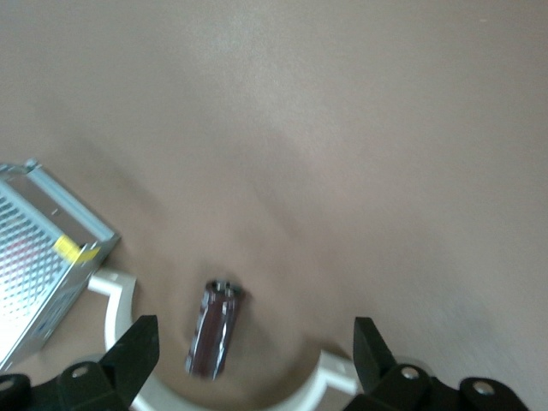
How far would I have to move to get from the brown cylinder @ (215, 329) to the surface at (306, 268) in a straight line? Use millimetres. A rough figure will do.
Answer:
76 mm
How distant is the surface at (412, 202) from the surface at (25, 186)? Use millimetres. A rough figure will do.
Answer:
272 mm
What is the distance between the camera and the brown cylinder @ (215, 329)? Use millimetres. A rough figure will do.
Answer:
228 mm
